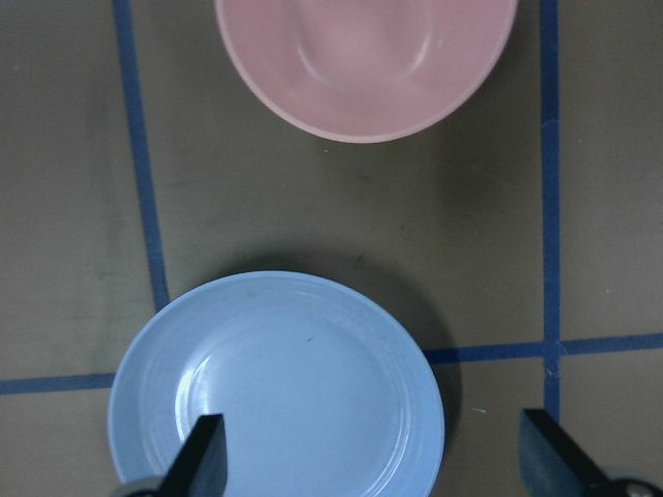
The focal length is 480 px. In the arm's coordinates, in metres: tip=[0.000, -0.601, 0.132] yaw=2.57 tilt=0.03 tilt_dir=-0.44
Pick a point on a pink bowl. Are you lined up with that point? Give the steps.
Pink bowl: pixel (363, 62)
Where the gripper would land: (361, 321)
Error right in the picture ≈ 0.005 m
Error up in the picture ≈ 0.148 m
Picture right, in the arm's axes = (cos(yaw), sin(yaw)) = (cos(2.57), sin(2.57)) = (-0.841, 0.541)
Picture up, in the arm's axes = (-sin(yaw), cos(yaw)) = (-0.541, -0.841)
Move = error right × picture right + error up × picture up = 0.005 × (-0.841, 0.541) + 0.148 × (-0.541, -0.841) = (-0.084, -0.122) m
Goal = tip + move = (0.000, -0.601) + (-0.084, -0.122) = (-0.084, -0.723) m
Length of the move = √((-0.084)² + (-0.122)²) = 0.148 m
Lined up (within 0.02 m)? 0.148 ≥ 0.02, so no
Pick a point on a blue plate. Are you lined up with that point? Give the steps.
Blue plate: pixel (278, 384)
Where the gripper would land: (361, 321)
Error right in the picture ≈ -0.053 m
Error up in the picture ≈ -0.044 m
Picture right, in the arm's axes = (cos(yaw), sin(yaw)) = (cos(2.57), sin(2.57)) = (-0.841, 0.541)
Picture up, in the arm's axes = (-sin(yaw), cos(yaw)) = (-0.541, -0.841)
Move = error right × picture right + error up × picture up = -0.053 × (-0.841, 0.541) + (-0.044) × (-0.541, -0.841) = (0.068, 0.008) m
Goal = tip + move = (0.000, -0.601) + (0.068, 0.008) = (0.068, -0.593) m
Length of the move = √(0.068² + 0.008²) = 0.068 m
Lined up (within 0.02 m)? 0.068 ≥ 0.02, so no
